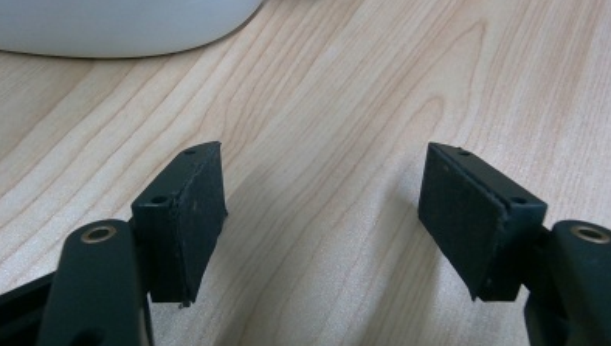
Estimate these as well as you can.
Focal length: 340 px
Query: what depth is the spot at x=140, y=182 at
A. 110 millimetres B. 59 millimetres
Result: A
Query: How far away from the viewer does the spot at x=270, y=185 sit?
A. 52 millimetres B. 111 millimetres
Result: B
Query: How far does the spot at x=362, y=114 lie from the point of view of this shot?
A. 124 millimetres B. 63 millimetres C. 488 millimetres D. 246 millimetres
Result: A
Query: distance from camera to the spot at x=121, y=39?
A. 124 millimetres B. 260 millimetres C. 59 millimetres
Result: A
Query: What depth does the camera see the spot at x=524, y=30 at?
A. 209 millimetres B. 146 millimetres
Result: B
